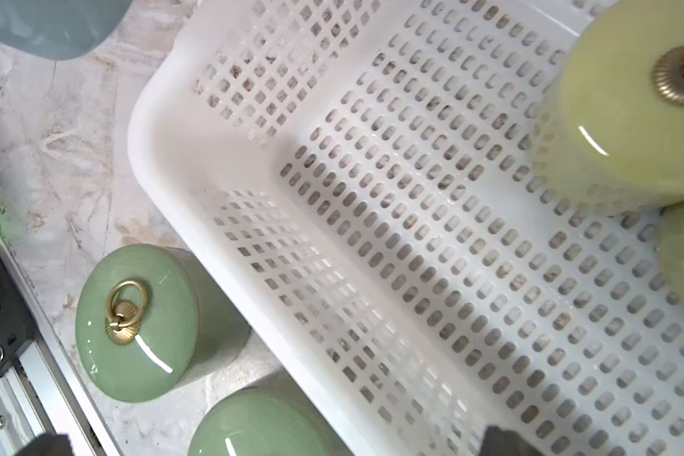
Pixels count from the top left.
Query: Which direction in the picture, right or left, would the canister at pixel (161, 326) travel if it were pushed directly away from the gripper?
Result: Left
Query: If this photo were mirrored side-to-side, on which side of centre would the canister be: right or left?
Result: Right
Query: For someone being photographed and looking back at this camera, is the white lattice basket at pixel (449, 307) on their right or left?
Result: Left
